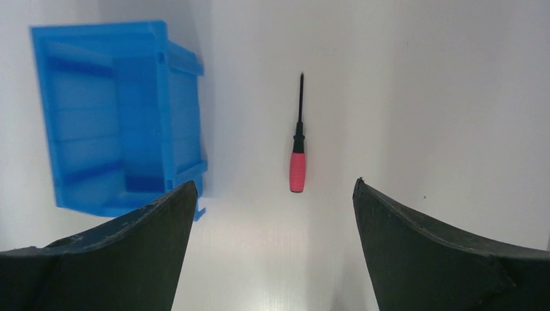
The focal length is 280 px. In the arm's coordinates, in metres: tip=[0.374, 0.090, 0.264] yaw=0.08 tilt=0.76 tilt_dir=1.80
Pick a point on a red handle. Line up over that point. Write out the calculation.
Red handle: pixel (298, 157)
Where the gripper would land: (299, 143)
Error right in the image ≈ 0.000 m
Error up in the image ≈ -0.017 m
Image right, in the arm's axes = (cos(yaw), sin(yaw)) = (cos(0.08), sin(0.08)) = (0.997, 0.080)
Image up, in the arm's axes = (-sin(yaw), cos(yaw)) = (-0.080, 0.997)
Move = error right × image right + error up × image up = 0.000 × (0.997, 0.080) + (-0.017) × (-0.080, 0.997) = (0.001, -0.017) m
Goal = tip + move = (0.374, 0.090) + (0.001, -0.017) = (0.375, 0.073) m
Distance to move = √(0.001² + (-0.017)²) = 0.017 m
Lined up before the move (within 0.02 m)? 0.017 < 0.02, so yes
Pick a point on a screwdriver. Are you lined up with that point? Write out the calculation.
Screwdriver: pixel (296, 178)
Where the gripper would land: (299, 143)
Error right in the image ≈ -0.003 m
Error up in the image ≈ -0.046 m
Image right, in the arm's axes = (cos(yaw), sin(yaw)) = (cos(0.08), sin(0.08)) = (0.997, 0.080)
Image up, in the arm's axes = (-sin(yaw), cos(yaw)) = (-0.080, 0.997)
Move = error right × image right + error up × image up = -0.003 × (0.997, 0.080) + (-0.046) × (-0.080, 0.997) = (0.001, -0.046) m
Goal = tip + move = (0.374, 0.090) + (0.001, -0.046) = (0.375, 0.044) m
Distance to move = √(0.001² + (-0.046)²) = 0.046 m
Lined up (within 0.02 m)? 0.046 ≥ 0.02, so no
